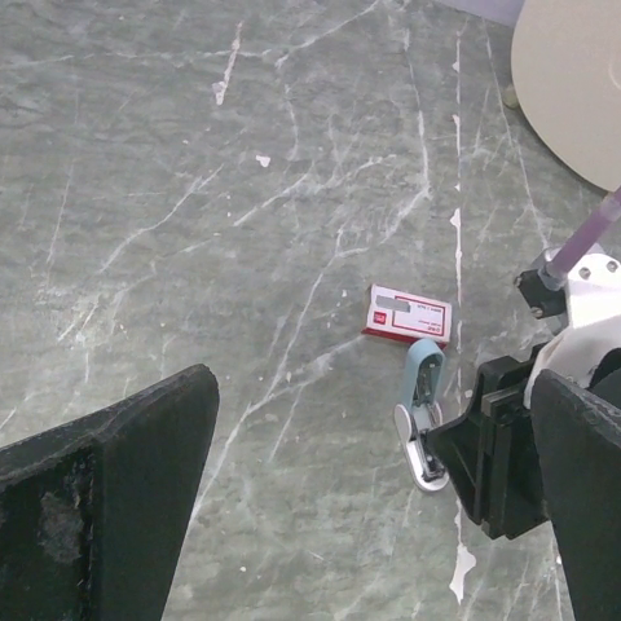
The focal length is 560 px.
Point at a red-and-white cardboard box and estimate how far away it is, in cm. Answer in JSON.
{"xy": [409, 317], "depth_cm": 44.2}
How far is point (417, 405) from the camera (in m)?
0.408
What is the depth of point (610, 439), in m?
0.097
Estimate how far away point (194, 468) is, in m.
0.134
